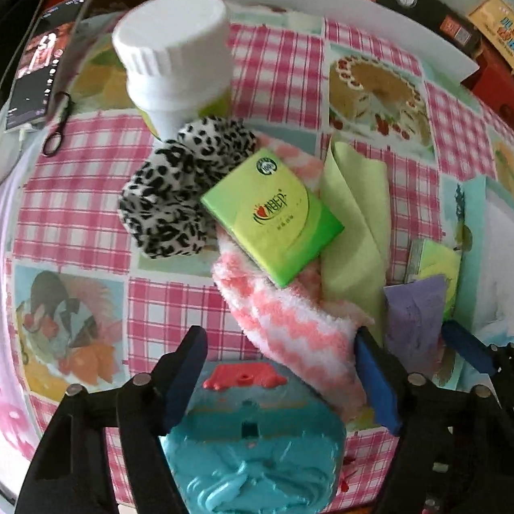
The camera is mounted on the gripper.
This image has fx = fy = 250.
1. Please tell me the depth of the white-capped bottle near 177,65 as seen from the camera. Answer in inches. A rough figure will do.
Its depth is about 3 inches.
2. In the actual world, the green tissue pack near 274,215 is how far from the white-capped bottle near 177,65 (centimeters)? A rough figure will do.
Close to 9 centimeters.
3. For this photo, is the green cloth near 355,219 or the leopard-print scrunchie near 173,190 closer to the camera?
It looks like the leopard-print scrunchie is nearer.
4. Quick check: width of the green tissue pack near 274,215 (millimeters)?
Close to 62 millimeters.
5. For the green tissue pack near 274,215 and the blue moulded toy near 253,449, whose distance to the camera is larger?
The green tissue pack is farther.
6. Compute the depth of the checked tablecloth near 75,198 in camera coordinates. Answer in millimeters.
Close to 135 millimeters.
